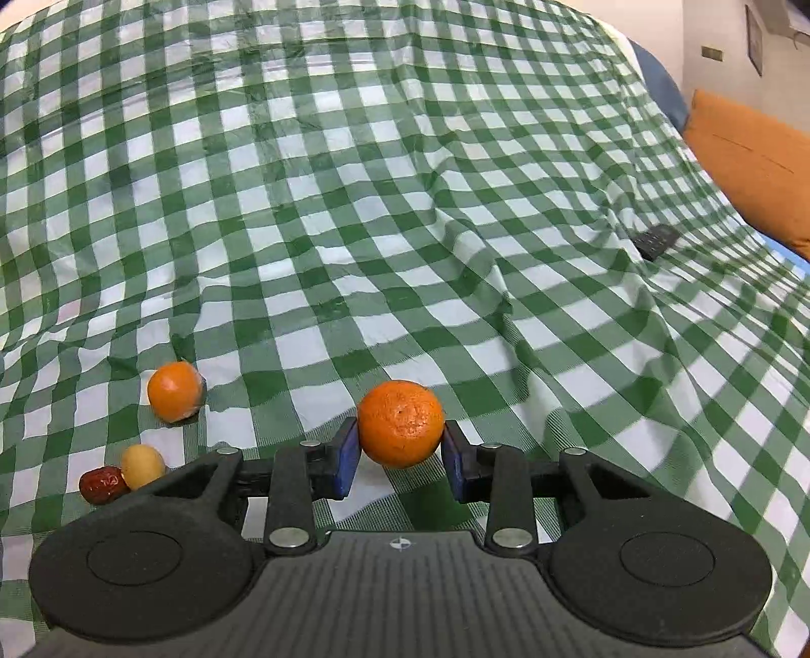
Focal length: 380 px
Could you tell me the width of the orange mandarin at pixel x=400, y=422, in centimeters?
roughly 3.1cm

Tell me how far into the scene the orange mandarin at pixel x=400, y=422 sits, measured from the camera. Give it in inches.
roughly 5.1in

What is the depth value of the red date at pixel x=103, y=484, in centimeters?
roughly 13.9cm

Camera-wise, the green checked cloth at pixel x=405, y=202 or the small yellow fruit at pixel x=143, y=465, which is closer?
the small yellow fruit

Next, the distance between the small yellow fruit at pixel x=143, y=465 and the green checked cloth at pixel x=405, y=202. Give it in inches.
roughly 14.2in

